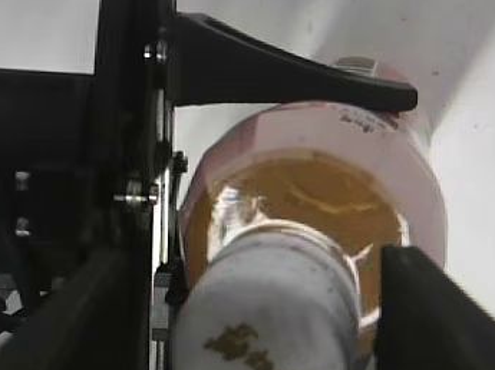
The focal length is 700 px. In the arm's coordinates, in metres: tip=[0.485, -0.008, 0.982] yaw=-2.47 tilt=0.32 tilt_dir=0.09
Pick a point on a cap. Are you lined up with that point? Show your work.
Cap: pixel (266, 353)
Spot straight below the gripper: (254, 300)
Error right in the image ≈ 0.006 m
Error up in the image ≈ -0.002 m
Image right, in the arm's axes = (cos(yaw), sin(yaw)) = (cos(-2.47), sin(-2.47)) = (-0.783, -0.622)
Image up, in the arm's axes = (-sin(yaw), cos(yaw)) = (0.622, -0.783)
Move = error right × image right + error up × image up = 0.006 × (-0.783, -0.622) + (-0.002) × (0.622, -0.783) = (-0.006, -0.002) m
Target = tip + move = (0.485, -0.008) + (-0.006, -0.002) = (0.479, -0.010) m
Distance to move = √((-0.006)² + (-0.002)²) = 0.006 m
Lined up (within 0.02 m)? 0.006 < 0.02, so yes
